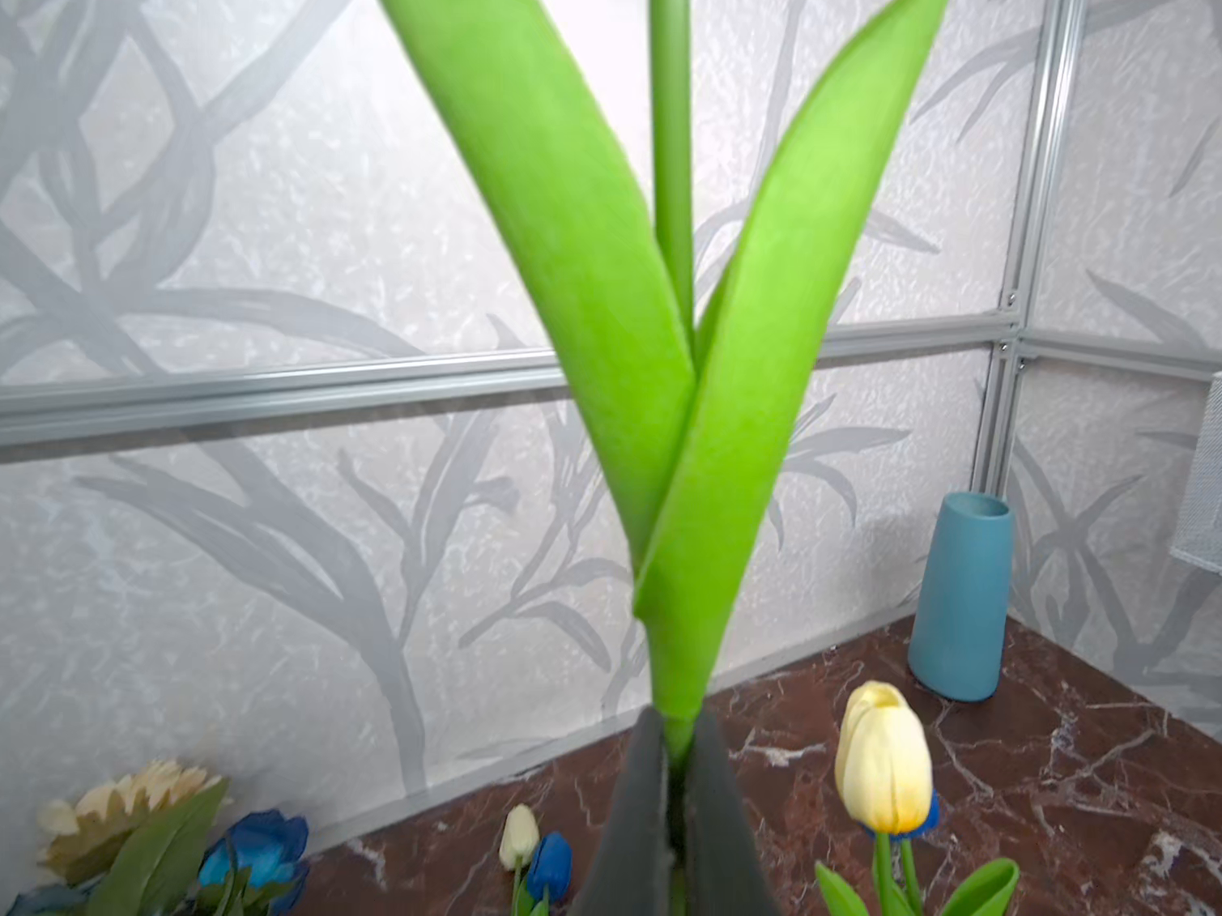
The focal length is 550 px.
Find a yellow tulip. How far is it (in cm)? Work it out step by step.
Pixel: (881, 756)
Edge pixels: (837, 758), (930, 758)
Span in pixels = 930 - 837 = 93 px
Real span ≈ 3.1 cm
Depth = focal length * real span / span in pixels = 550 * 3.1 / 93 = 18.3 cm
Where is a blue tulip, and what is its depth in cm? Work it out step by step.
Pixel: (266, 837)
Edge pixels: (223, 839), (305, 875)
Span in pixels = sqrt((305 - 223)^2 + (875 - 839)^2) = 90 px
Real span ≈ 6.4 cm
Depth = focal length * real span / span in pixels = 550 * 6.4 / 90 = 39.1 cm
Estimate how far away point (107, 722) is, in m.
0.423
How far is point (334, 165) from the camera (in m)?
0.406
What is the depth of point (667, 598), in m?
0.073
